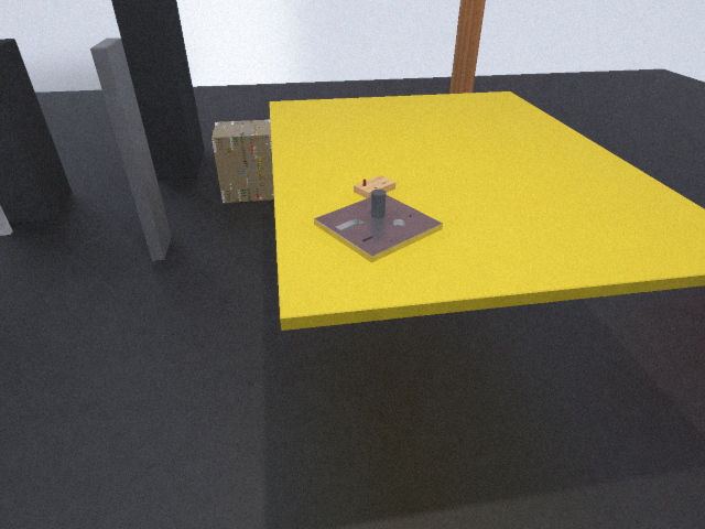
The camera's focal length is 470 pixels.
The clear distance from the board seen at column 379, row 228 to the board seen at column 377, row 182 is 0.016 m.
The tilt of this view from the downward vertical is 55°.
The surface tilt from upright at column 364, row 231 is 90°.
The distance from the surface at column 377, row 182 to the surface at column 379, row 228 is 0.222 m.
